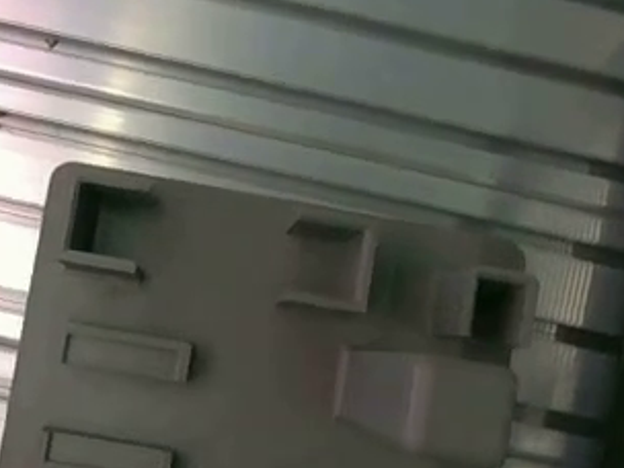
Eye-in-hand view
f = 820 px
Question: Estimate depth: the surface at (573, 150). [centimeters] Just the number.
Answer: 40.0

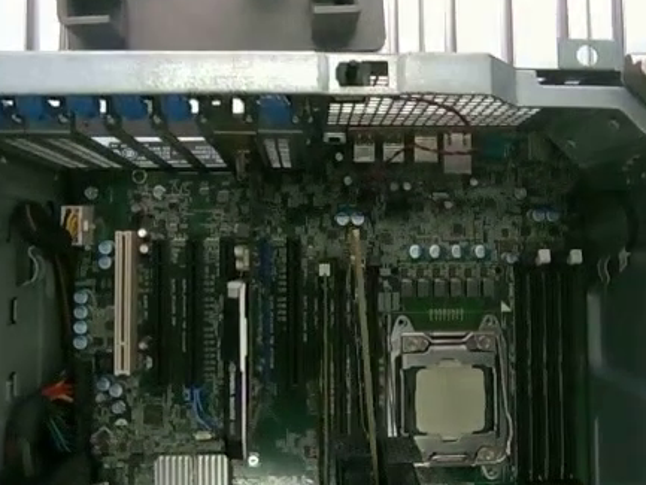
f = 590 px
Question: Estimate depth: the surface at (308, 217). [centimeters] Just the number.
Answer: 37.4

